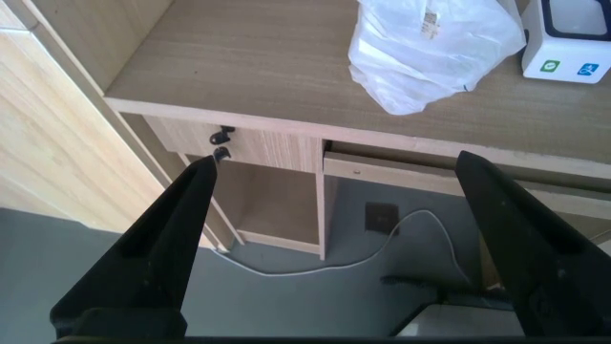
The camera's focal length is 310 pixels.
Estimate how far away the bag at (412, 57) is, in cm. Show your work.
True span ≈ 18.0 cm
Endpoints: (349, 57), (505, 57)
Span in pixels = 505 - 349 = 156 px
Depth = focal length · true span / span in pixels = 310 · 18.0 / 156 = 35.8 cm
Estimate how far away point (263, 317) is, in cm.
94.0
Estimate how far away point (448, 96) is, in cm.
39.1
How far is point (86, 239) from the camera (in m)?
1.080
